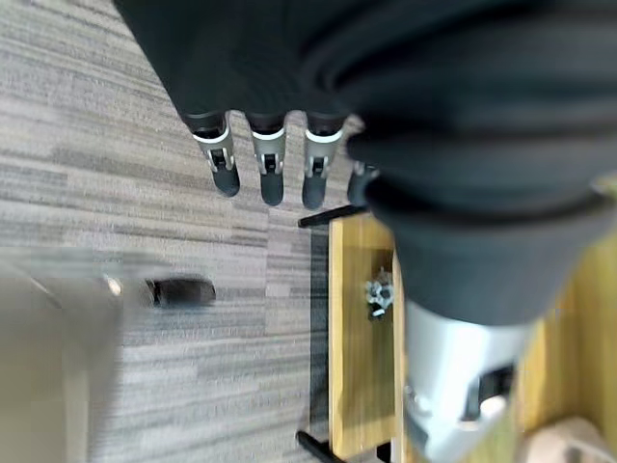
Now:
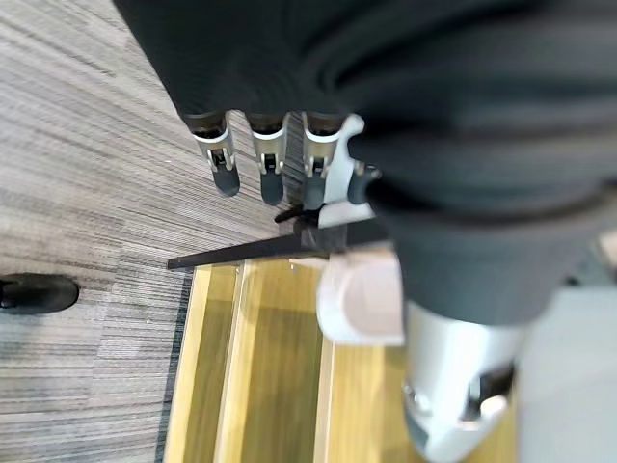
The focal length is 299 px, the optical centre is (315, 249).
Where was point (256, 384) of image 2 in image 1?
hidden
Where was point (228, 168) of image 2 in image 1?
on the gripper
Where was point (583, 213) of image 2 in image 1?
on the gripper
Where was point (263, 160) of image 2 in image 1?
on the gripper
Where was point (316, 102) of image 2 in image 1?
on the gripper
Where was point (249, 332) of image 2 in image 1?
hidden
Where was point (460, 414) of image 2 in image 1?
on the gripper
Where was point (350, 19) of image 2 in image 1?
on the gripper
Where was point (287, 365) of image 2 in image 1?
hidden
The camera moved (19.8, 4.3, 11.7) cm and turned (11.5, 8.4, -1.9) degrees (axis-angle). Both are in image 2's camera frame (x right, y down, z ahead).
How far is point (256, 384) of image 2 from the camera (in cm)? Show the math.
Same point in image 1: hidden, so can't triangulate
Estimated depth ≈ 41.8 cm
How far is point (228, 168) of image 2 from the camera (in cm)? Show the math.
Same point in image 1: it moves with the camera, so can't triangulate
Estimated depth ≈ 16.4 cm
